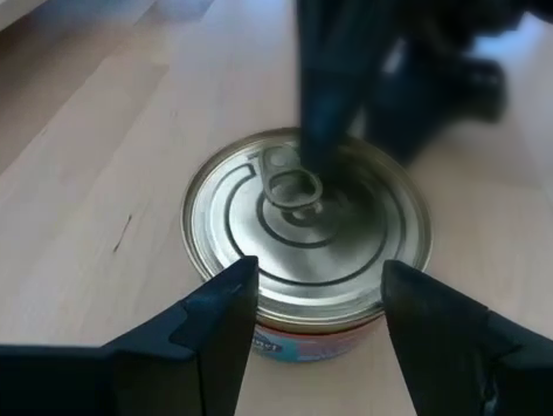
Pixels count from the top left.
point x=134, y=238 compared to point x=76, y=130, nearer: Point x=134, y=238.
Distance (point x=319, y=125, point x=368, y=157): 0.024 m.
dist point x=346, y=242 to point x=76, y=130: 0.177 m.
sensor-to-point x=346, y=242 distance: 0.120 m.
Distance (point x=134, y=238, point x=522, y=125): 0.243 m.
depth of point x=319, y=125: 0.121 m.
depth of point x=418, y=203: 0.125 m.
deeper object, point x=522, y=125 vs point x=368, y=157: Point x=522, y=125.
